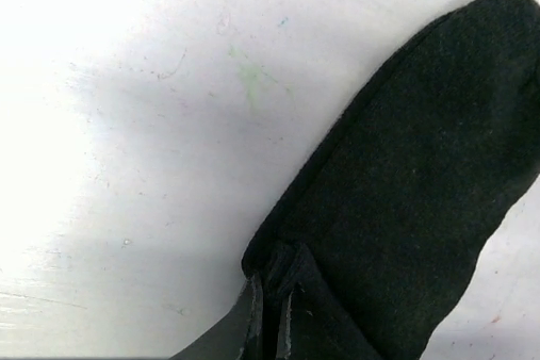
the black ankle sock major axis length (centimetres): 13.7
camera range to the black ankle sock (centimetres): 16.5
